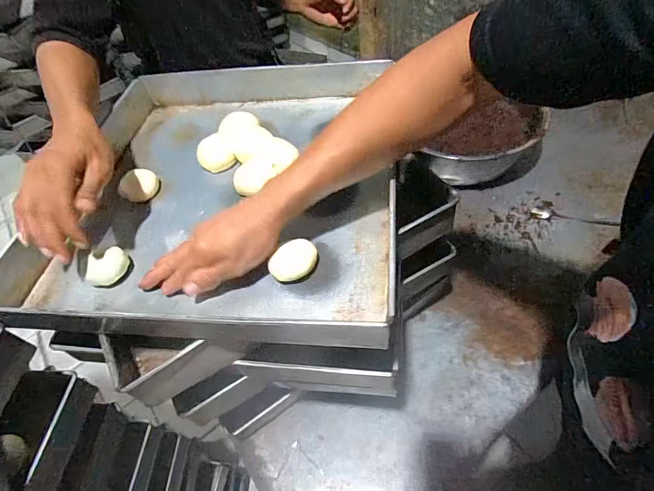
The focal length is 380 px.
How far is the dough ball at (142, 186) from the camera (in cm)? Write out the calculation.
Edge pixels: (118, 185), (160, 185)
Real size: about 6.1 cm
Size in the image = 160 - 118 = 42 px
Distance = focal length * real size / size in the image = 380 * 6.1 / 42 = 55.2 cm
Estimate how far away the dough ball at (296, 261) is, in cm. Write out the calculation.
Edge pixels: (268, 261), (317, 261)
Real size: about 5.5 cm
Size in the image = 317 - 268 = 49 px
Distance = focal length * real size / size in the image = 380 * 5.5 / 49 = 42.7 cm
